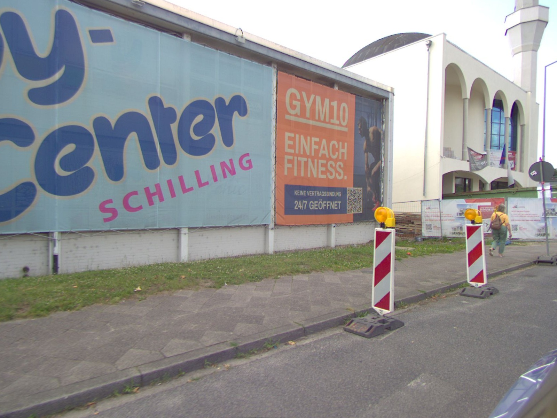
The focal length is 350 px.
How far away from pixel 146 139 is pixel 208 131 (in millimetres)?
2211

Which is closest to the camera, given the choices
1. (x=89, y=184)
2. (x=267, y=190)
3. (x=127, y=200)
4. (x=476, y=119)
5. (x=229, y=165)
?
(x=89, y=184)

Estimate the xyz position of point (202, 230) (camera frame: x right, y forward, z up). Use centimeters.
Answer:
(-268, 1196, -74)

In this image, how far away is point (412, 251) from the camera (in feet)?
34.2

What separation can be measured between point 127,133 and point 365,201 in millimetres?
11788

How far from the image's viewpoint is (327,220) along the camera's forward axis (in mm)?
15817

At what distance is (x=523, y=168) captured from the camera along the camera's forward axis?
111 ft

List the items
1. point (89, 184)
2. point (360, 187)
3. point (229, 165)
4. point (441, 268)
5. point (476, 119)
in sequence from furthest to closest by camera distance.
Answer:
point (476, 119), point (360, 187), point (229, 165), point (89, 184), point (441, 268)

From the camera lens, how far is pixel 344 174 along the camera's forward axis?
16486 millimetres

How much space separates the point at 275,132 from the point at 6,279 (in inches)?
386

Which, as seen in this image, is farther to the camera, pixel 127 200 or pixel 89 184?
pixel 127 200

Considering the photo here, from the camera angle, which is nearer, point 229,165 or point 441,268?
point 441,268

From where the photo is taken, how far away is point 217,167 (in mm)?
11970

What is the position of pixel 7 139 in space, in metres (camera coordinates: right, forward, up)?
(-6.61, 7.99, 1.62)

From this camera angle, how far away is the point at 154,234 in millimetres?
10844

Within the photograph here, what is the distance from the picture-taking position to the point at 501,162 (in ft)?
109

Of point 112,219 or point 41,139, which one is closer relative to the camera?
point 41,139

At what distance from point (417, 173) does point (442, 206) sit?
257 inches

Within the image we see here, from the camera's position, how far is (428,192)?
2276 cm

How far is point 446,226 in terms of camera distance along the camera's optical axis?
17182mm

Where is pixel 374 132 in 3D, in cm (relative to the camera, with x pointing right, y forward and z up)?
(485, 1792, 376)

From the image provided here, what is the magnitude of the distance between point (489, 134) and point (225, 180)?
24.8 meters

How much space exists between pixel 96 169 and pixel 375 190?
1344 centimetres
